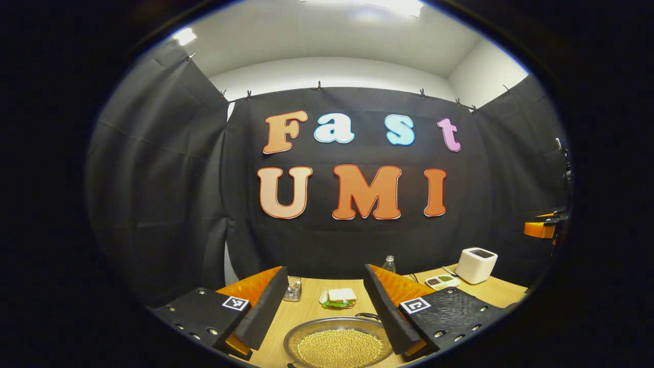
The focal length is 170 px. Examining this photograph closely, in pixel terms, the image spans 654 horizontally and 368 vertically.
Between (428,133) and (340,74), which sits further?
(340,74)

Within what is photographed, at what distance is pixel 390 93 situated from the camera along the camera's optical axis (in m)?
0.80

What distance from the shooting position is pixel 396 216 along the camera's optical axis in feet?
2.50

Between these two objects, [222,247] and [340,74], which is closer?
[222,247]

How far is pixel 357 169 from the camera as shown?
800 millimetres

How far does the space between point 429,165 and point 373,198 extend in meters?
0.38

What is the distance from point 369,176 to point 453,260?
866 millimetres

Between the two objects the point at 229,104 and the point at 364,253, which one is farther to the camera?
the point at 229,104

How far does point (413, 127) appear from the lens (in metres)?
0.77

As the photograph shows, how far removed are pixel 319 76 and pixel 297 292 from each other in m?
1.44

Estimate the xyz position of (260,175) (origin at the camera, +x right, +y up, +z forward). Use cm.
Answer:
(-37.4, 7.6, 87.5)

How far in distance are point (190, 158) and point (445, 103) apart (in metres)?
1.57

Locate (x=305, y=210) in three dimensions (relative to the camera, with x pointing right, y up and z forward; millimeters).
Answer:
(-110, -134, 826)

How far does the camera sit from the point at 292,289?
0.51m

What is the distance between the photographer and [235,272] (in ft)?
2.50

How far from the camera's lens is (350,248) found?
0.78 m

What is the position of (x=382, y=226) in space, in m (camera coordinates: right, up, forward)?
(0.285, -0.226, 0.770)

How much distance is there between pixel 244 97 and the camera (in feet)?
3.09

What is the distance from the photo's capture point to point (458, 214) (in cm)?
71.7

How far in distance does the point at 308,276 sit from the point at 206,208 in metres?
0.72

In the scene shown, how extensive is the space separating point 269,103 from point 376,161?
2.645ft
